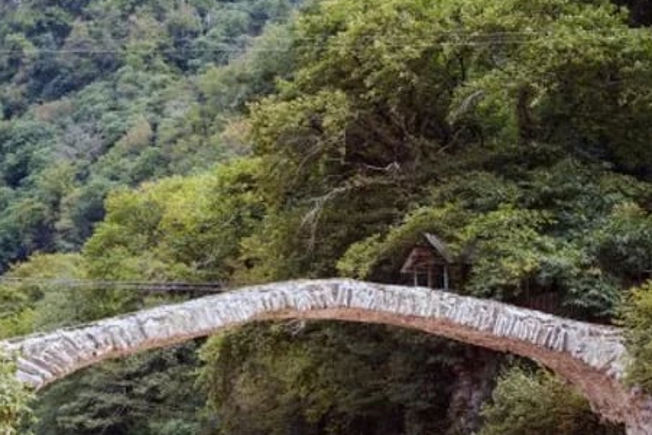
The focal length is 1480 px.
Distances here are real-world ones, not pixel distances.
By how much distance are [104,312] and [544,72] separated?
23.8 m

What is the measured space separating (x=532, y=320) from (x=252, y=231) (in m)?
17.3

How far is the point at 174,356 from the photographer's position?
2192 inches

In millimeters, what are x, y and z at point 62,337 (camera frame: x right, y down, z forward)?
(-3747, 1704, 20838)

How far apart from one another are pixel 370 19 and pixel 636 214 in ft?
25.2

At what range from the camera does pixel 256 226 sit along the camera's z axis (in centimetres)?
4056

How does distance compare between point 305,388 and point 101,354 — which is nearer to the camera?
point 101,354

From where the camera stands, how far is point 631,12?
124 feet

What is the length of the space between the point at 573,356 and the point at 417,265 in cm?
653

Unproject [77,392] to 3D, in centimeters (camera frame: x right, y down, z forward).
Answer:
(-933, 656, 5485)

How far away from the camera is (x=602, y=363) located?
2499 cm

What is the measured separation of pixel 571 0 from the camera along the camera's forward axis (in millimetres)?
33415

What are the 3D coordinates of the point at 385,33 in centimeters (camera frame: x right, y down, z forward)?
(128, -400, 3280)

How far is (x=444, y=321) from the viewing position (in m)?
25.4

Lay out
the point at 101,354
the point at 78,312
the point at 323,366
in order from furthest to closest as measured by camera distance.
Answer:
the point at 78,312 > the point at 323,366 > the point at 101,354

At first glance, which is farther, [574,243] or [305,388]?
[305,388]

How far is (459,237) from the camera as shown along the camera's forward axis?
29.7 m

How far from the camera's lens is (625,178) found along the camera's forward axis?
31.1 m

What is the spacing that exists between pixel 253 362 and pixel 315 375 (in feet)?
5.04

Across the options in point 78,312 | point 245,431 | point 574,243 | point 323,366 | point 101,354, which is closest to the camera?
point 101,354

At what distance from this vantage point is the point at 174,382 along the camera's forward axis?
53.5m

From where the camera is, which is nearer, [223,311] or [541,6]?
[223,311]

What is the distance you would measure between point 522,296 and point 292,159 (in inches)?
281
